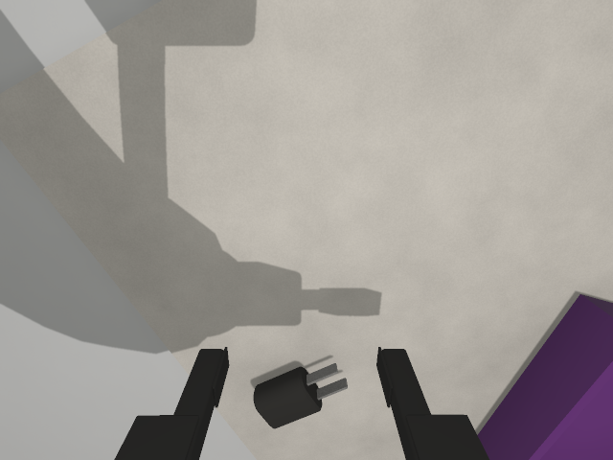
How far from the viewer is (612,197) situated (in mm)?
156

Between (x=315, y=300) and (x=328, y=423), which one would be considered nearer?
(x=315, y=300)

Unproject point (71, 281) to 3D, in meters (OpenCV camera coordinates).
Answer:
(-0.122, 0.026, 0.170)

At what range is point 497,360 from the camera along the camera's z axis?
7.63 inches

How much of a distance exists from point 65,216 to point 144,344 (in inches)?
3.21

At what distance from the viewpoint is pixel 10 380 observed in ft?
0.642

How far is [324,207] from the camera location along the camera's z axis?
0.507 ft

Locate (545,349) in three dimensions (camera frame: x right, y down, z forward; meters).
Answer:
(0.136, 0.068, 0.188)

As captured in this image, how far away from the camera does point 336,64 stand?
0.431 feet

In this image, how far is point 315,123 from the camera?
0.459 feet

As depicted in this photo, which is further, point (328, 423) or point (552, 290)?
point (328, 423)

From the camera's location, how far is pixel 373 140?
143 mm

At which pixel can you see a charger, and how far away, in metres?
(294, 395), 0.178 metres

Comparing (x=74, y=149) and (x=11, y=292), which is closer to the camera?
(x=74, y=149)

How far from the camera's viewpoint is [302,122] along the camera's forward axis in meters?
0.140

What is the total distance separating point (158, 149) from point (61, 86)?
42 millimetres

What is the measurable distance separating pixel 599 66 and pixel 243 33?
14.3 cm

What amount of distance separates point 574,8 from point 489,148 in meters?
0.056
